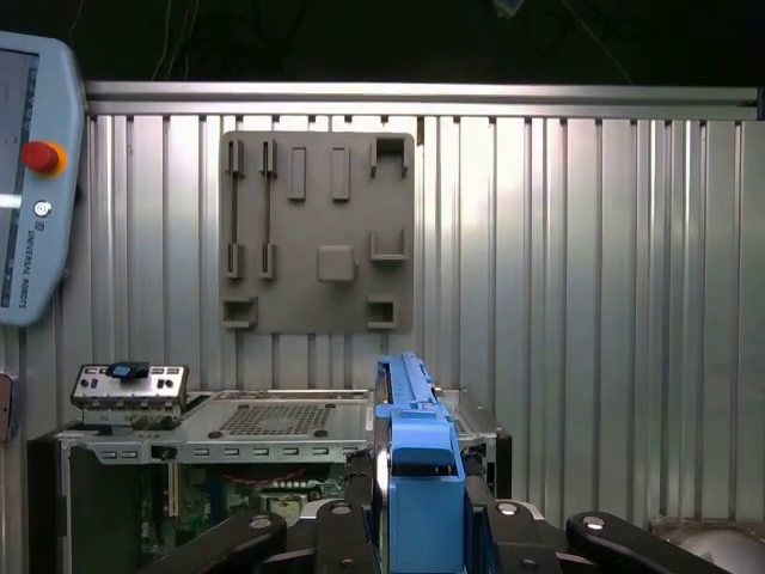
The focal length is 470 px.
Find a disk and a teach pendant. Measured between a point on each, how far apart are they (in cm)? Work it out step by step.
Disk: pixel (412, 429), depth ~ 13.4 cm
Teach pendant: pixel (31, 178), depth ~ 47.3 cm
Offset in the image plane ~ 39.5 cm
Depth offset = 47.3 - 13.4 = 33.9 cm
Total distance = sqrt(offset in the image plane**2 + depth offset**2) = sqrt(39.5**2 + 33.9**2) = 52.1 cm
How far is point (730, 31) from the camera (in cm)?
134.5
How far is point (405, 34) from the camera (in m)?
1.325
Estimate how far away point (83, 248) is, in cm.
51.2
